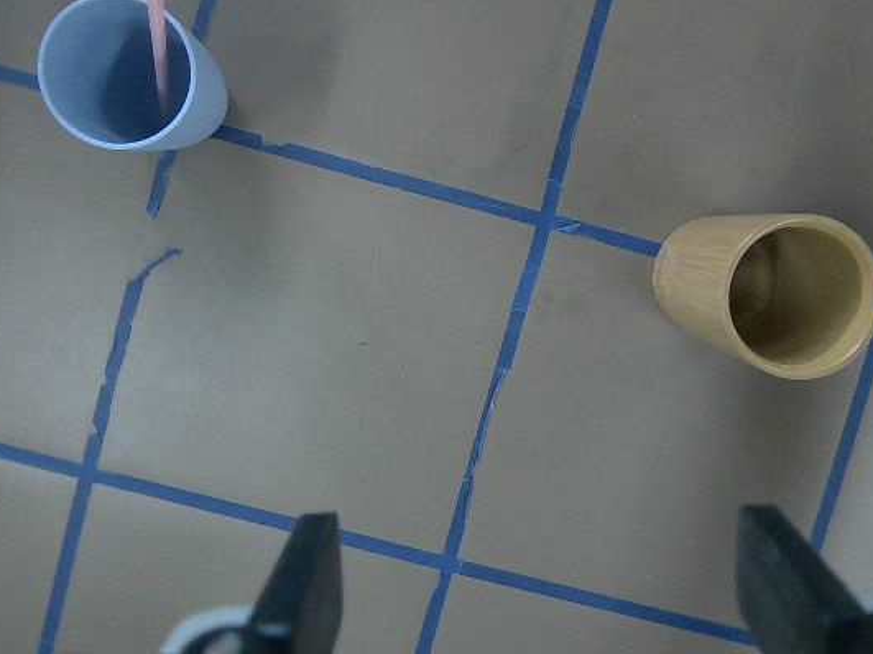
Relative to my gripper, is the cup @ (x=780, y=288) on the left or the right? right
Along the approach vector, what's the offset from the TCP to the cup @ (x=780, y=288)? 0.326 m
